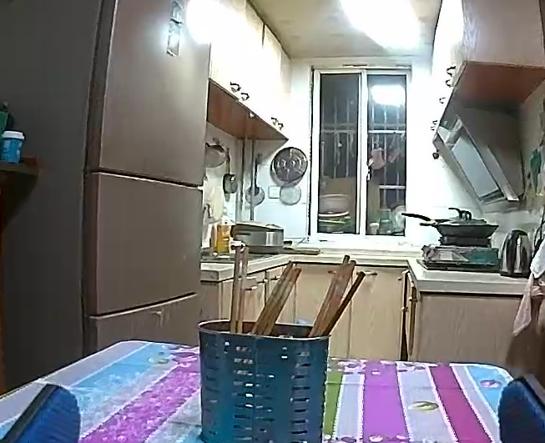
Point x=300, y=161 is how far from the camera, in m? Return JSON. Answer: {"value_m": 3.932}
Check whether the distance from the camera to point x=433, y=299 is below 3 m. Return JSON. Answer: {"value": true}
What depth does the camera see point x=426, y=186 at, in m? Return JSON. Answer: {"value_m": 3.737}
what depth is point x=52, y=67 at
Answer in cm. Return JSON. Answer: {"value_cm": 124.5}
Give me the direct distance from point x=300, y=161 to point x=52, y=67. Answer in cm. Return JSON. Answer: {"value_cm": 280.4}
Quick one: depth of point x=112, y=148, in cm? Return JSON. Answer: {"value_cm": 121.0}
